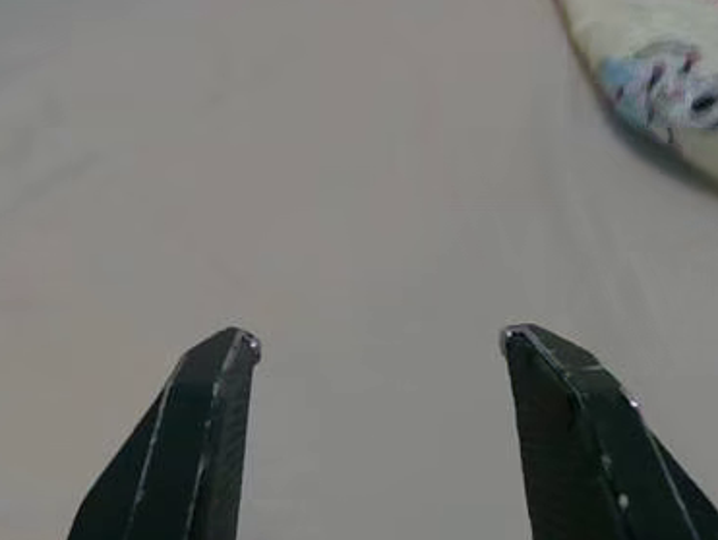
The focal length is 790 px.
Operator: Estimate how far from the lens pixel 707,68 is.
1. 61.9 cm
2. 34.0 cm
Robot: 1. 61.9 cm
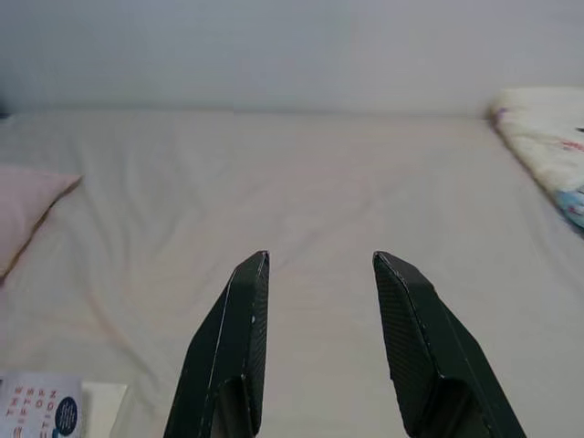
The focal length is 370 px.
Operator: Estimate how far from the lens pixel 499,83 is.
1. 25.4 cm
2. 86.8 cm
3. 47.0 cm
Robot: 2. 86.8 cm
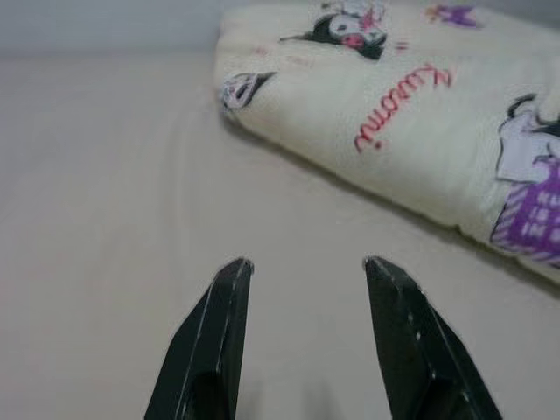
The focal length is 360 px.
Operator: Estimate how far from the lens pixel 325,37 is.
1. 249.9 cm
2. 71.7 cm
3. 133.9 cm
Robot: 2. 71.7 cm
